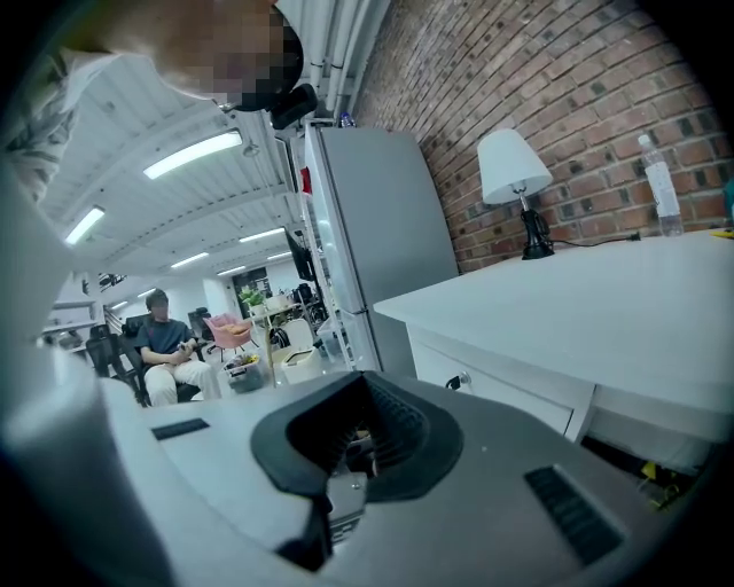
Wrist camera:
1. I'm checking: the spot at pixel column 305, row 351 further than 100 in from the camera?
No
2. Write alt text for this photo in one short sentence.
A fisheye view of a bright room with a white desk, a lamp, a grey refrigerator and a person sitting in the background.
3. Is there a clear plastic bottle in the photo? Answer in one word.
Yes
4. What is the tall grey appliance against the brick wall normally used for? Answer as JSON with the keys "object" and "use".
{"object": "refrigerator", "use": "keeping food and drinks cold"}
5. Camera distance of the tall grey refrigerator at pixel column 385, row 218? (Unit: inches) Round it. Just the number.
26
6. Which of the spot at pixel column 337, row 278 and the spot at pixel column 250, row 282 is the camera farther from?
spot at pixel column 250, row 282
